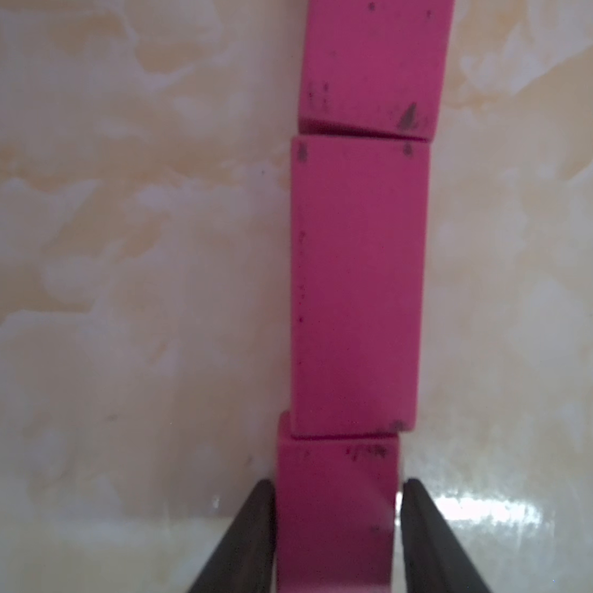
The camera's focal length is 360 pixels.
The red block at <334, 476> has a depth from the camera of 7.8cm.
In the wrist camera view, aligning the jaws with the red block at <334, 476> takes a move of 0.1cm to the left and 1.9cm up.
